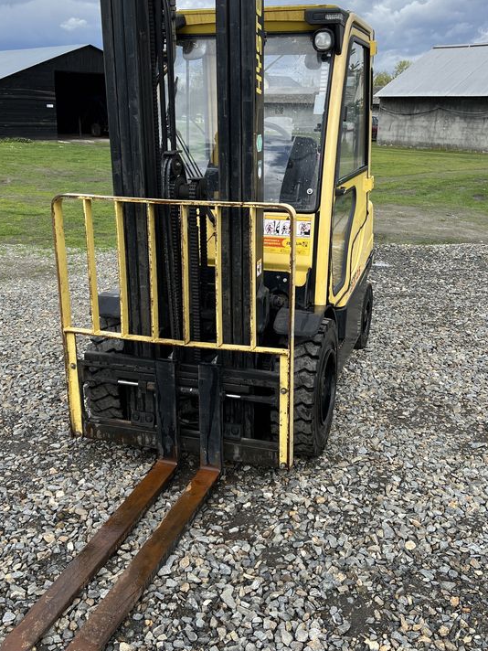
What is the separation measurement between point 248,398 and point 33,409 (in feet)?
7.60

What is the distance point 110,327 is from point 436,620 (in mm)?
3043

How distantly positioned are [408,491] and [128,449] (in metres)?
2.11

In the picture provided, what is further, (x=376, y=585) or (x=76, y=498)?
(x=76, y=498)

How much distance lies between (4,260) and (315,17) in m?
8.67

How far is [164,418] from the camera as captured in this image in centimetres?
467

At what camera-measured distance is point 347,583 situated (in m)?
3.78

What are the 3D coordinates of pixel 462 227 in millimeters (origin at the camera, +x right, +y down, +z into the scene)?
(5534, -2488, 16504)

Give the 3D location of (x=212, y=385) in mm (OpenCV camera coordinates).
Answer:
(-213, 403, 4481)

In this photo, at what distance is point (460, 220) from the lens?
1744cm

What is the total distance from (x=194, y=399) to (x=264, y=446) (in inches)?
25.8

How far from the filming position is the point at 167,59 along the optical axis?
165 inches

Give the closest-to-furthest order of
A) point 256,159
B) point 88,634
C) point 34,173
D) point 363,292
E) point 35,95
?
point 88,634
point 256,159
point 363,292
point 34,173
point 35,95

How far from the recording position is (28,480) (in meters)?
4.72

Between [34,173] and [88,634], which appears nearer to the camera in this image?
[88,634]

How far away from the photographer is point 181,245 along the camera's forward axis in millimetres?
4431

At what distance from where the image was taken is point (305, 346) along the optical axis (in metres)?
4.76

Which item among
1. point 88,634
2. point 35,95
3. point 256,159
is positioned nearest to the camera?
point 88,634

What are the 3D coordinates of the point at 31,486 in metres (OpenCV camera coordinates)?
(-1.48, 1.12, 4.63)

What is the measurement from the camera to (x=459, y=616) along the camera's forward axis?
358 centimetres

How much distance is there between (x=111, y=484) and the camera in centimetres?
467

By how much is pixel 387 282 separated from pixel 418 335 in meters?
2.73

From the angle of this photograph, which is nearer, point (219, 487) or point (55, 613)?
point (55, 613)
